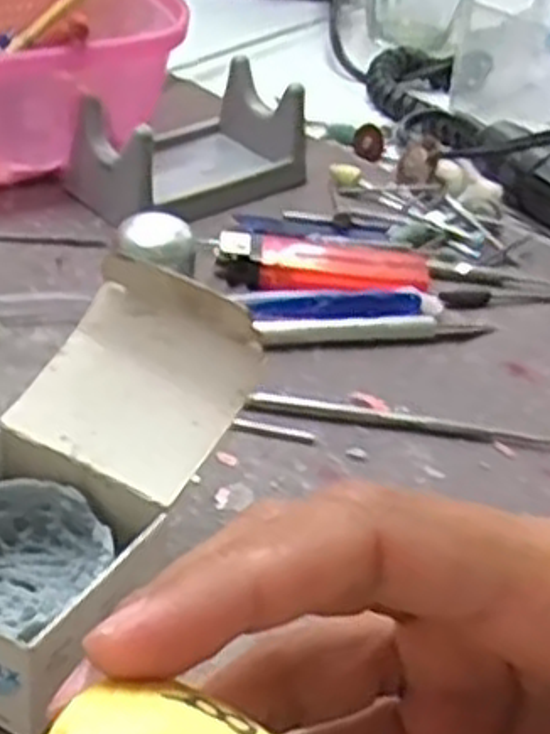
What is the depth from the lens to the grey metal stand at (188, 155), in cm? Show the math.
Opposite edges: (64, 180), (305, 113)
Physical size across the view ≈ 10.5 cm
Apparent size = √((305 − 64)² + (180 − 113)²) = 250 px
Focal length ≈ 1060 px
Depth = focal length × physical size ÷ apparent size = 1060 × 10.5 ÷ 250 = 44.5 cm
